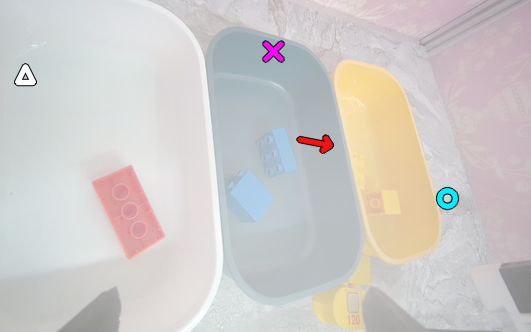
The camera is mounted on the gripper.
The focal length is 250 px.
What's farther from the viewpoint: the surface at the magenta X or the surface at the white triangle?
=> The surface at the magenta X
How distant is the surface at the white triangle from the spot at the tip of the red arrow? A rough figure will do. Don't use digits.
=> Thirty centimetres
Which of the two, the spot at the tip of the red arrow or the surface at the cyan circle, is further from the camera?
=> The surface at the cyan circle
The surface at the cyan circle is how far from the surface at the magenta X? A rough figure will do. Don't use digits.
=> Forty-seven centimetres
